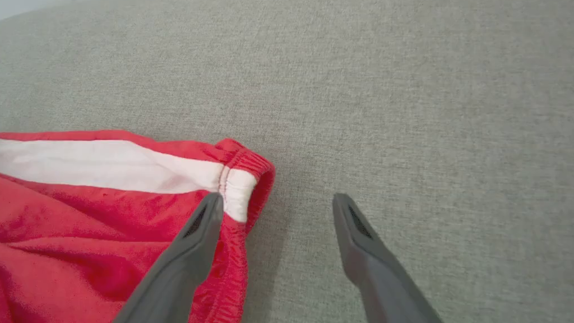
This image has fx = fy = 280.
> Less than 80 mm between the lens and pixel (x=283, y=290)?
no
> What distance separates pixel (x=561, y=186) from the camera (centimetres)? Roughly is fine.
13 cm
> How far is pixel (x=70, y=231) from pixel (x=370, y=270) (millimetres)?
165 mm
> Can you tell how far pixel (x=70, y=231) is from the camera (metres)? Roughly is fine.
0.15 m
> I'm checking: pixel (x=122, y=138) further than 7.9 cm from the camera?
yes
